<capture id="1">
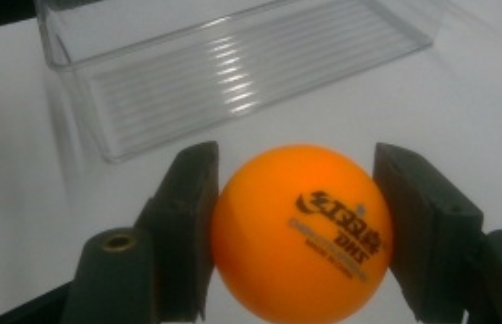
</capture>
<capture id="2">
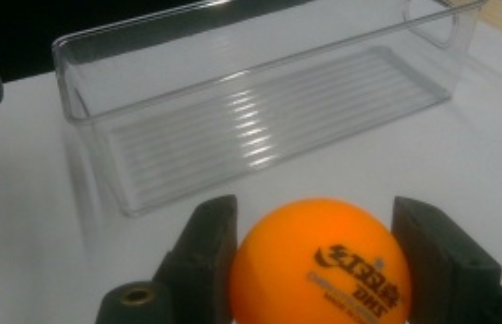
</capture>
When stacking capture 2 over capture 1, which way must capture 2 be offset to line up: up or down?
Up.
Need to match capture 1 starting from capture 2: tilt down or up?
Down.
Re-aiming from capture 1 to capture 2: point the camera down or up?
Up.
